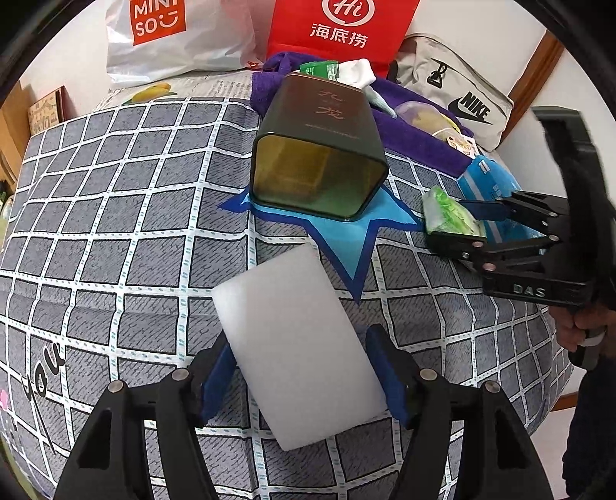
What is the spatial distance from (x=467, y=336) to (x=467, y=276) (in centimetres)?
5.9

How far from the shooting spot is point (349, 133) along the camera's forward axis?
12.2 centimetres

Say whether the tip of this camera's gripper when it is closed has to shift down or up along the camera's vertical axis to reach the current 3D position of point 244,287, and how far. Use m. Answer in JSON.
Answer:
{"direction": "up", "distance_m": 0.026}

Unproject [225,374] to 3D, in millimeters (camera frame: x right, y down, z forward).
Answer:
(-32, 43, 85)

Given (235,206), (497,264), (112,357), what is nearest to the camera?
(112,357)

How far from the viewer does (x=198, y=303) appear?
0.118 meters

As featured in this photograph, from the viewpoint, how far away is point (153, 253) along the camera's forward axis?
12.5 cm

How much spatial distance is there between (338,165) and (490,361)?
0.203 m

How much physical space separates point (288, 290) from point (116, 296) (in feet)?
0.348

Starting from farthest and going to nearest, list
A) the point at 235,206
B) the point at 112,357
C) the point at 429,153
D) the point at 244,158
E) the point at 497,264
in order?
the point at 429,153, the point at 244,158, the point at 235,206, the point at 497,264, the point at 112,357

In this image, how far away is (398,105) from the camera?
293 millimetres

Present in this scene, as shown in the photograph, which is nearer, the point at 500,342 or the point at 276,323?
the point at 276,323

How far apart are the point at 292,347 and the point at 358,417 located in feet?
0.137

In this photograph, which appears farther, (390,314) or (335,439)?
(390,314)

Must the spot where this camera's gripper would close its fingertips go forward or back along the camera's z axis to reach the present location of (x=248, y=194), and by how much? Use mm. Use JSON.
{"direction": "forward", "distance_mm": 28}

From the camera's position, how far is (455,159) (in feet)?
0.755

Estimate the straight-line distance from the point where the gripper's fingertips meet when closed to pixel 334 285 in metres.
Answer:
0.034

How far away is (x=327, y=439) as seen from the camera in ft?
0.331

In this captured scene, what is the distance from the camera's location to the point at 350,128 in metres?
0.125

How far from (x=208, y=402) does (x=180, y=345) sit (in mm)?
50

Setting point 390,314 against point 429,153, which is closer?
point 390,314

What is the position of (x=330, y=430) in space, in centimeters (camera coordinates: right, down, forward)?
(1.1, 6.8, 8.1)

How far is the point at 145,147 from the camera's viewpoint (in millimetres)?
157

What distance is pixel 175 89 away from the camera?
0.219 metres

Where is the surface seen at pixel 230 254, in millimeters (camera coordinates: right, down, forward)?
(-44, -7, 136)

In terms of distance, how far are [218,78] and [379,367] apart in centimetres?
39.2

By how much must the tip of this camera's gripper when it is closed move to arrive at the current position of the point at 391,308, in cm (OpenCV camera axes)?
(5.7, -0.8, 1.5)
